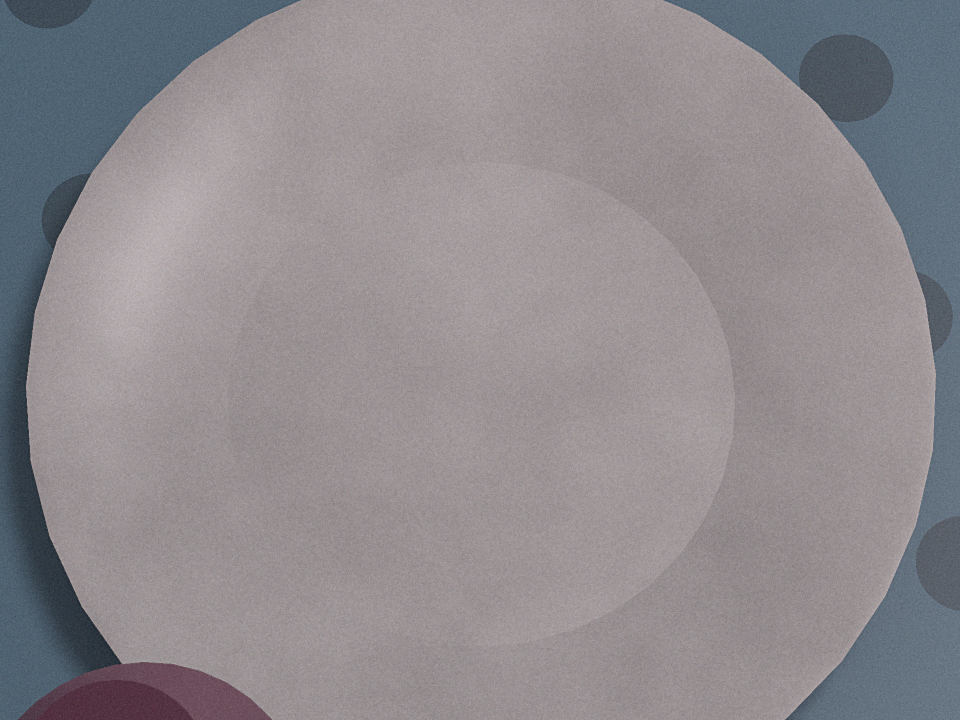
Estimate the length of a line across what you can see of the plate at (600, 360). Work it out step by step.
Actual size ~ 18.1 cm
Edge pixels: (29, 360), (933, 360)
Size in pixels = 933 - 29 = 904 px
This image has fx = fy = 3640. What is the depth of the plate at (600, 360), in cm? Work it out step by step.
Distance = focal length * actual size / size in pixels = 3640 * 18.1 / 904 = 72.9 cm
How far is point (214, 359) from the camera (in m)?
0.74
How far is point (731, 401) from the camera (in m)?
0.74
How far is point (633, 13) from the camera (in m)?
0.75
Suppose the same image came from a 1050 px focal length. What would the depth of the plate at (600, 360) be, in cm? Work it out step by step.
Distance = focal length * actual size / size in pixels = 1050 * 18.1 / 904 = 21.0 cm
